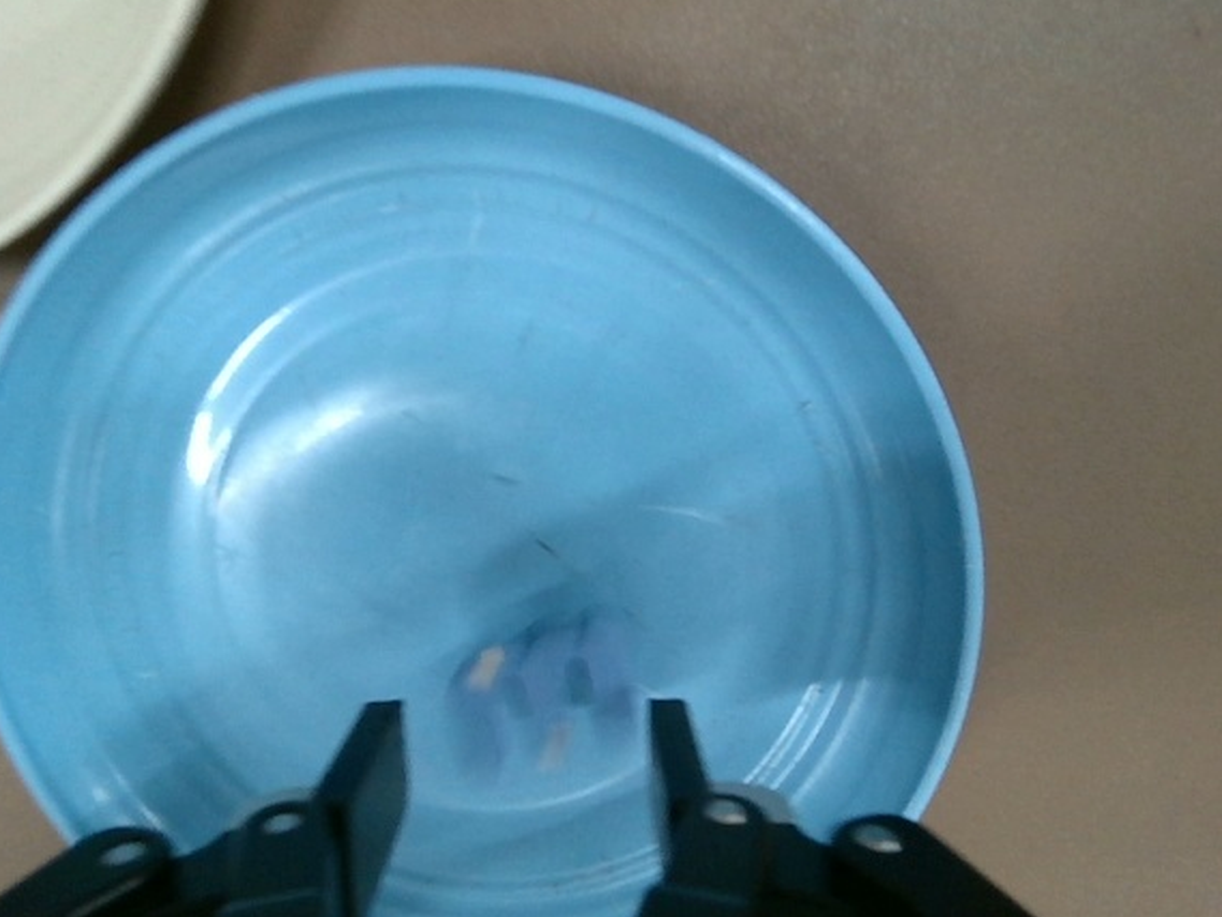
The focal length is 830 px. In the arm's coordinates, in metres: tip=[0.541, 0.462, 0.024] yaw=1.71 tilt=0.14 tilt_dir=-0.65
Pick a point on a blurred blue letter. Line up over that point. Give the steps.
Blurred blue letter: at (542, 701)
Where the gripper would land: (538, 687)
Gap right in the picture ≈ 0.000 m
Gap up in the picture ≈ -0.004 m
Picture right, in the arm's axes = (cos(yaw), sin(yaw)) = (cos(1.71), sin(1.71)) = (-0.139, 0.990)
Picture up, in the arm's axes = (-sin(yaw), cos(yaw)) = (-0.990, -0.139)
Move = gap right · picture right + gap up · picture up = 0.000 · (-0.139, 0.990) + (-0.004) · (-0.990, -0.139) = (0.004, 0.001) m
New position = tip + move = (0.541, 0.462) + (0.004, 0.001) = (0.545, 0.463) m
Length of the move = √(0.004² + 0.001²) = 0.004 m
Already lined up (within 0.02 m)? 0.004 < 0.02, so yes
